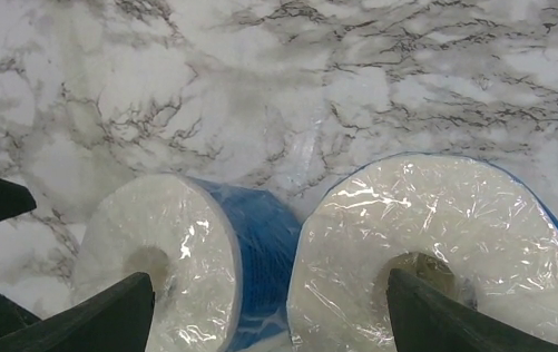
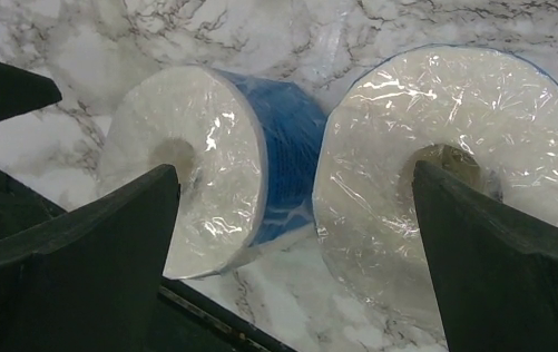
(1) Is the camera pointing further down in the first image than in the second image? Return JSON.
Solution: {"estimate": "no"}
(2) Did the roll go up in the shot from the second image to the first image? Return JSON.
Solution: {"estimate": "no"}
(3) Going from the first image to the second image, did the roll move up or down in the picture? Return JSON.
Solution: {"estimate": "up"}
